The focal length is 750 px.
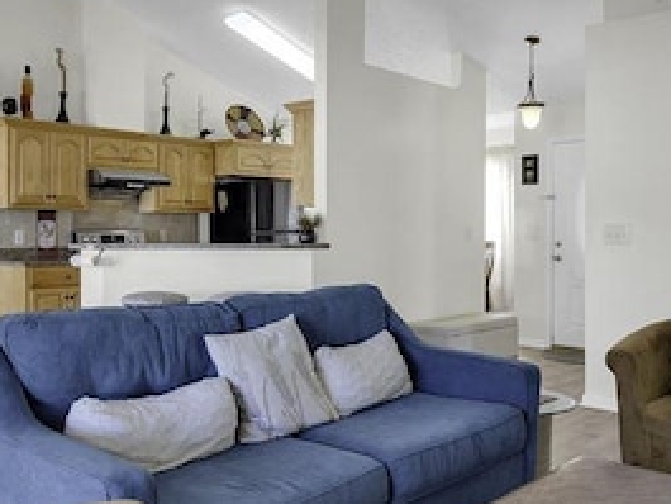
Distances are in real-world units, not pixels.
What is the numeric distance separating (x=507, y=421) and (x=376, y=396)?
0.50 m

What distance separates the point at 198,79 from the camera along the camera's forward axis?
794 cm

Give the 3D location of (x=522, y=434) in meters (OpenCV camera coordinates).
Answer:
(0.72, 0.70, 2.95)

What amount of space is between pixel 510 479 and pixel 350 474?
986 mm

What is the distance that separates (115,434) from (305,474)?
554 mm

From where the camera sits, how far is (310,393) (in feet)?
8.80

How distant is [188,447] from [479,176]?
427 cm

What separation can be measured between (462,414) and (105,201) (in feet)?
17.4

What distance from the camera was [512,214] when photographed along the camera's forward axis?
25.1 ft

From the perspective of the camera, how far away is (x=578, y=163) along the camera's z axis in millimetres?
6947

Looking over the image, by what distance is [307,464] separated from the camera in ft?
7.38

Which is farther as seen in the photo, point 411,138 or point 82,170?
point 82,170

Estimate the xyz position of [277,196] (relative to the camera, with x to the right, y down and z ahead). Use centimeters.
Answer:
(-63, -59, 778)

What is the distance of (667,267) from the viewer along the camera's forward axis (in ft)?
15.1

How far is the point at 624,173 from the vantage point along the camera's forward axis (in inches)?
187

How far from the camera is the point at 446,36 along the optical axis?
583 cm

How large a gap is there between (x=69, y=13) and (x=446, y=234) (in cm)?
425

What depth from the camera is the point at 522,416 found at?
2.97m

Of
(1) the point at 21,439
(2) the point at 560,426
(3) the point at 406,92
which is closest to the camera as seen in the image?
(1) the point at 21,439

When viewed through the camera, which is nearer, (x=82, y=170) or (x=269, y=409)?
(x=269, y=409)

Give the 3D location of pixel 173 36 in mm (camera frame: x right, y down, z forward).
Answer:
(-1590, -2102, 7127)

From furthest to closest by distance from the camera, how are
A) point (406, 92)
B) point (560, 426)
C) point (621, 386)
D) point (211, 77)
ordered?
point (211, 77)
point (406, 92)
point (560, 426)
point (621, 386)

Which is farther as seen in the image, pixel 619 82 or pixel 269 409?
pixel 619 82
